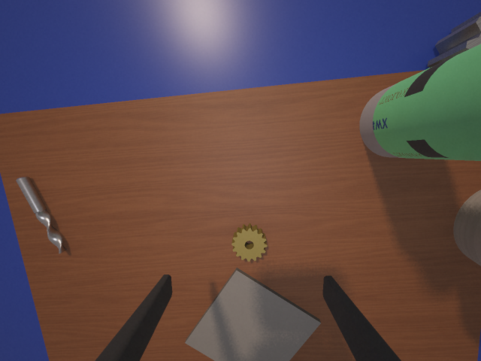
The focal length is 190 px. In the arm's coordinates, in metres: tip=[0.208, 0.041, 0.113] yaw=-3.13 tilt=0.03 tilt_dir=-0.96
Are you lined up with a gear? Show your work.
Gear: pixel (248, 247)
Spot straight below the gripper: (247, 240)
Gap right in the picture ≈ 0.000 m
Gap up in the picture ≈ -0.003 m
Picture right, in the arm's axes = (cos(yaw), sin(yaw)) = (cos(-3.13), sin(-3.13)) = (-1.000, -0.012)
Picture up, in the arm's axes = (-sin(yaw), cos(yaw)) = (0.012, -1.000)
Move = gap right × picture right + gap up × picture up = 0.000 × (-1.000, -0.012) + (-0.003) × (0.012, -1.000) = (0.000, 0.003) m
Target = tip + move = (0.208, 0.041) + (0.000, 0.003) = (0.208, 0.044) m
Distance to move = √(0.000² + 0.003²) = 0.003 m
Lined up (within 0.02 m)? 0.003 < 0.02, so yes
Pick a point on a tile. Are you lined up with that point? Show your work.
Tile: pixel (251, 323)
Spot straight below the gripper: (247, 240)
Gap right in the picture ≈ 0.002 m
Gap up in the picture ≈ -0.072 m
Picture right, in the arm's axes = (cos(yaw), sin(yaw)) = (cos(-3.13), sin(-3.13)) = (-1.000, -0.012)
Picture up, in the arm's axes = (-sin(yaw), cos(yaw)) = (0.012, -1.000)
Move = gap right × picture right + gap up × picture up = 0.002 × (-1.000, -0.012) + (-0.072) × (0.012, -1.000) = (-0.003, 0.072) m
Target = tip + move = (0.208, 0.041) + (-0.003, 0.072) = (0.205, 0.113) m
Distance to move = √((-0.003)² + 0.072²) = 0.072 m
Lined up (within 0.02 m)? 0.072 ≥ 0.02, so no
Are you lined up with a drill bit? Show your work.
Drill bit: pixel (40, 210)
Spot straight below the gripper: (247, 240)
Gap right in the picture ≈ -0.162 m
Gap up in the picture ≈ 0.026 m
Picture right, in the arm's axes = (cos(yaw), sin(yaw)) = (cos(-3.13), sin(-3.13)) = (-1.000, -0.012)
Picture up, in the arm's axes = (-sin(yaw), cos(yaw)) = (0.012, -1.000)
Move = gap right × picture right + gap up × picture up = -0.162 × (-1.000, -0.012) + 0.026 × (0.012, -1.000) = (0.162, -0.024) m
Target = tip + move = (0.208, 0.041) + (0.162, -0.024) = (0.370, 0.017) m
Distance to move = √(0.162² + (-0.024)²) = 0.164 m
Lined up (within 0.02 m)? 0.164 ≥ 0.02, so no
